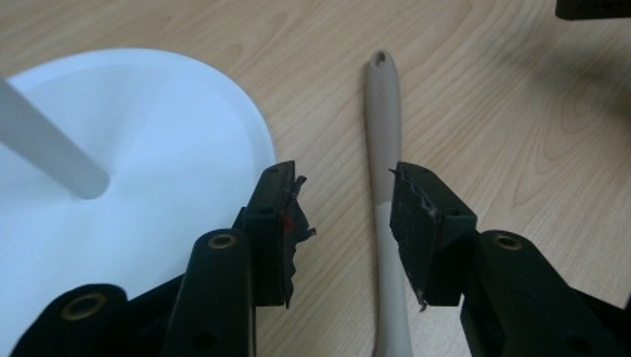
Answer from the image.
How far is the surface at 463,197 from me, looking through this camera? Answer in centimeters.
20.2 centimeters
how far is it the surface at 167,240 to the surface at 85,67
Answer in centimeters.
14.1 centimeters
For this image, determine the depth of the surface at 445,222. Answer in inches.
2.9 inches
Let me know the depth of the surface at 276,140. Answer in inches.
8.4 inches
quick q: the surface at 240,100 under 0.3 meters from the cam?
yes
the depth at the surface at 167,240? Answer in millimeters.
174 millimeters
